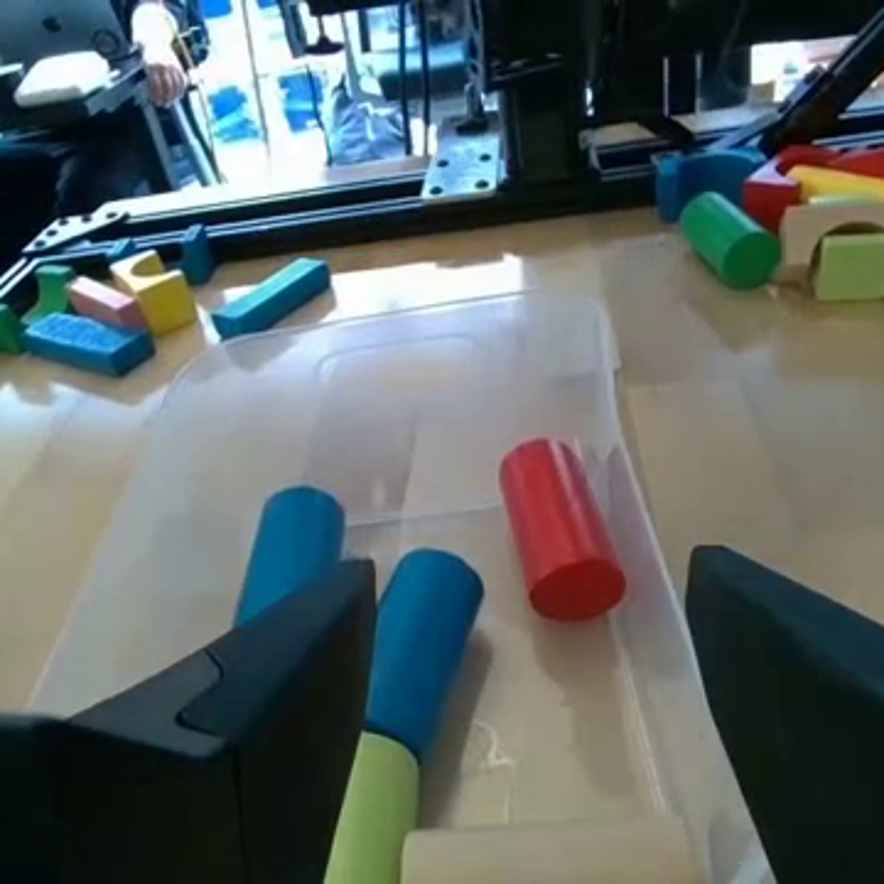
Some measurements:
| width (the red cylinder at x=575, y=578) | 2.7 cm |
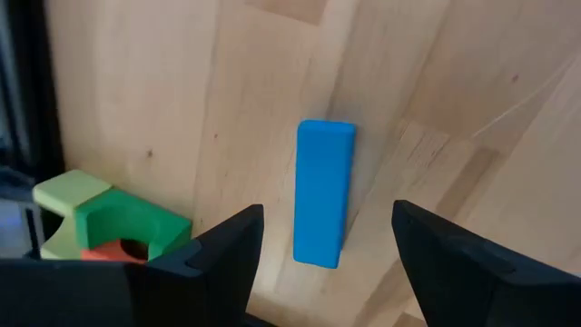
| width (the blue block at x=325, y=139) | 2.5 cm |
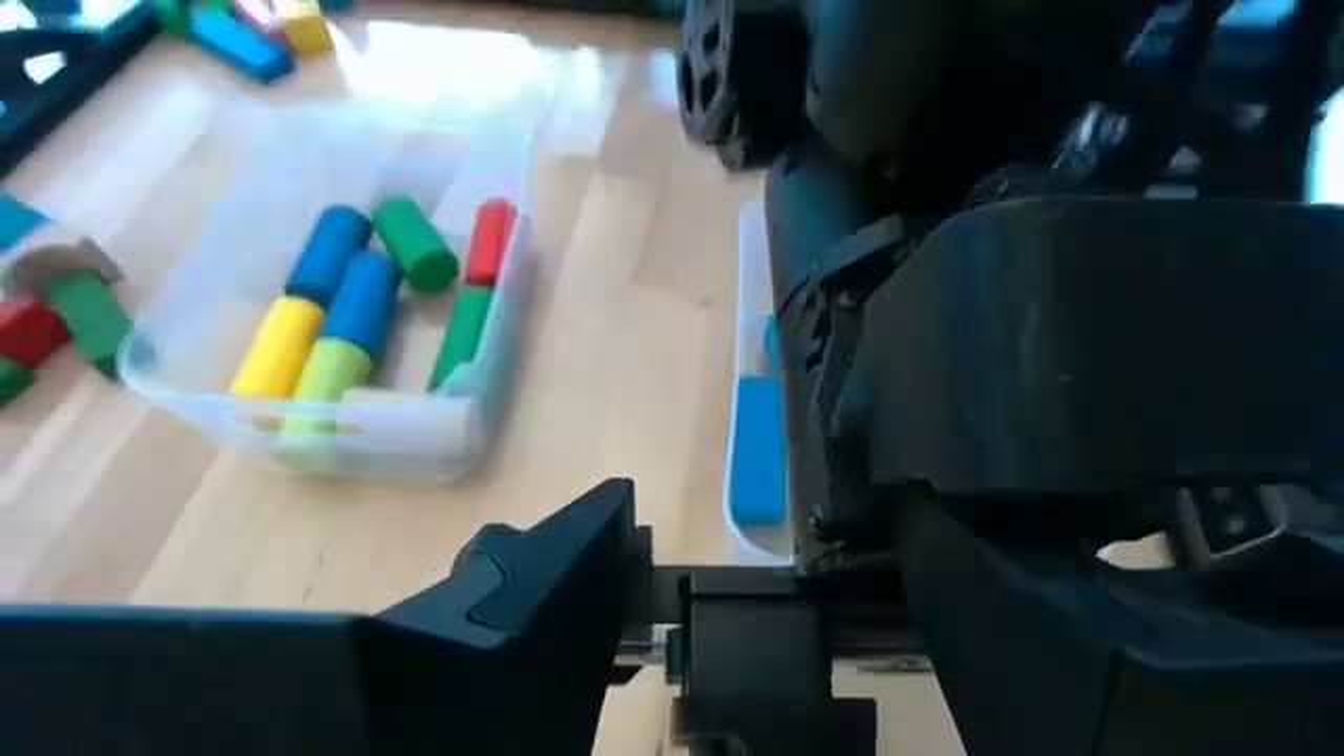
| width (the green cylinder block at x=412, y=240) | 3.0 cm |
